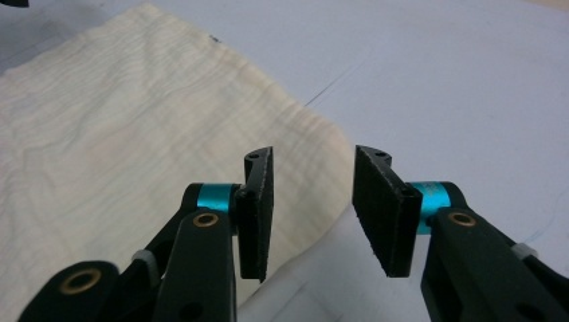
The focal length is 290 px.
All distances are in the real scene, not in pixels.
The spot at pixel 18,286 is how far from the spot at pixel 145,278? Approximately 0.138 m.
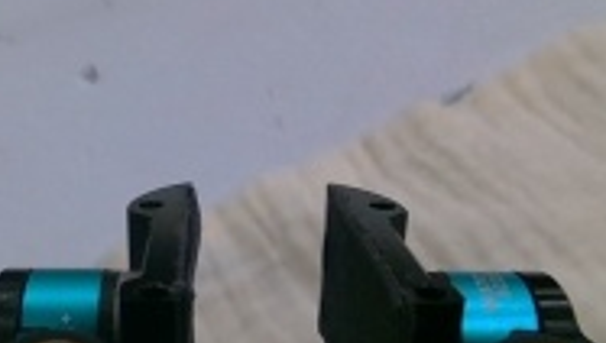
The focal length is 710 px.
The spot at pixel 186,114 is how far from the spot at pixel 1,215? Approximately 0.061 m.
